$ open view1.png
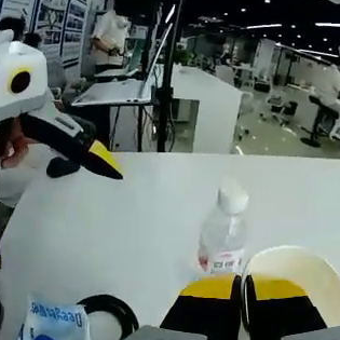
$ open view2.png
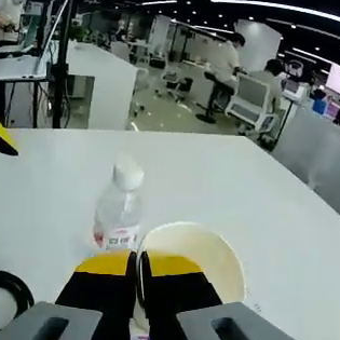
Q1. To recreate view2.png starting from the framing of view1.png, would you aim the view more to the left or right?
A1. right

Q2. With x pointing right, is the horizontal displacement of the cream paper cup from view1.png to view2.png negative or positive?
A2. negative

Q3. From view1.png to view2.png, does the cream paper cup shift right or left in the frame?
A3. left

